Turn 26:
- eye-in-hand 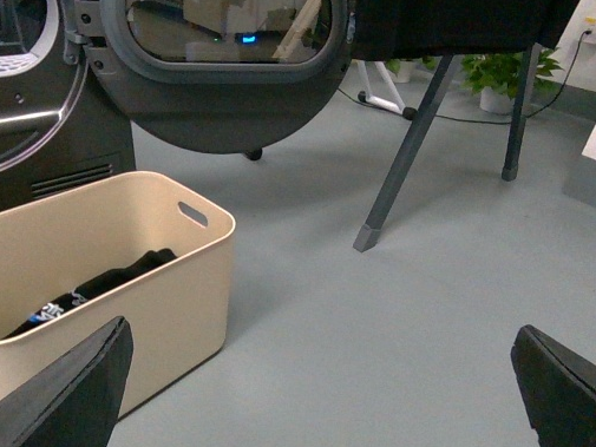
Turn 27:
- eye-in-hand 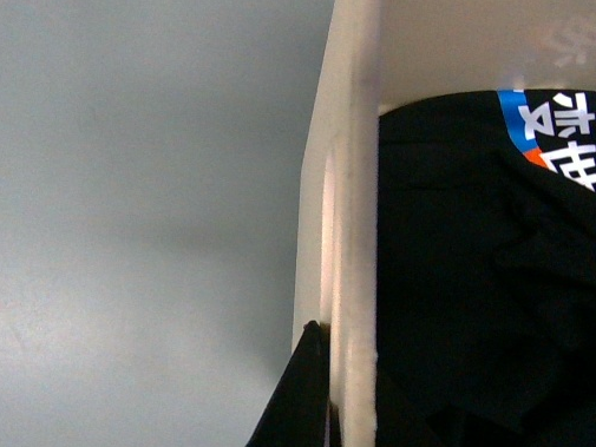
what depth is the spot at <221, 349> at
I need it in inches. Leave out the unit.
12.7
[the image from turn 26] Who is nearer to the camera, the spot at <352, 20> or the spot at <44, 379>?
spot at <44, 379>
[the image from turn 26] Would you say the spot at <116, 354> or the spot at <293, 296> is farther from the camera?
spot at <293, 296>
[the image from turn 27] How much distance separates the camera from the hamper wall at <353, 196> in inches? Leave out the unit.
2.7
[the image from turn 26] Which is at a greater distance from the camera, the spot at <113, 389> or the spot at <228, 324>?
spot at <228, 324>
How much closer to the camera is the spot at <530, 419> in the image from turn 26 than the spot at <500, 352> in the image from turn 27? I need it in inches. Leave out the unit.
6.1
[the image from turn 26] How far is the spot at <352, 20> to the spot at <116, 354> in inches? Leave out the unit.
38.4
